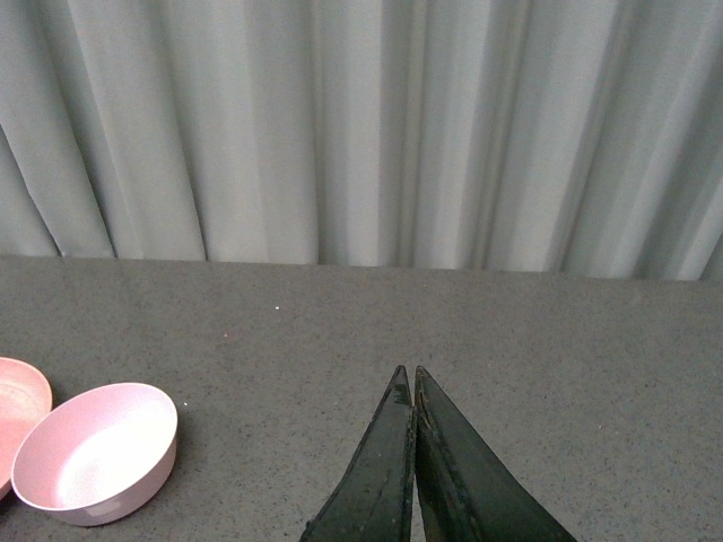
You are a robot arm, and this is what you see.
depth to the bowl located at [96, 453] ... 396 mm.
deeper object, the spot at pixel [537, 297] vs the spot at pixel [84, 435] ... The spot at pixel [537, 297].
proximity winner the spot at pixel [569, 316] vs the spot at pixel [220, 374] ... The spot at pixel [220, 374].
